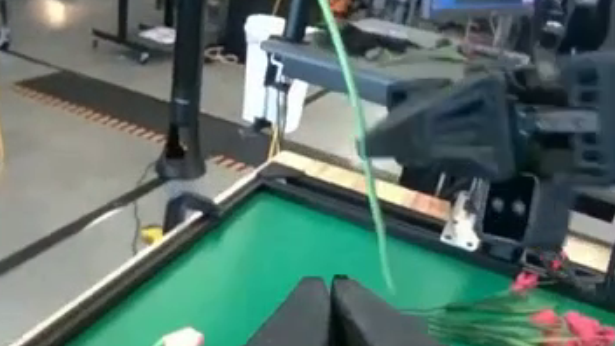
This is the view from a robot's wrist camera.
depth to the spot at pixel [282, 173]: 91.6 centimeters
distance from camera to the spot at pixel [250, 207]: 82.7 centimeters
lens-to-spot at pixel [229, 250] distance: 71.9 centimeters
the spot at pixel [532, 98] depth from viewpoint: 30.5 centimeters
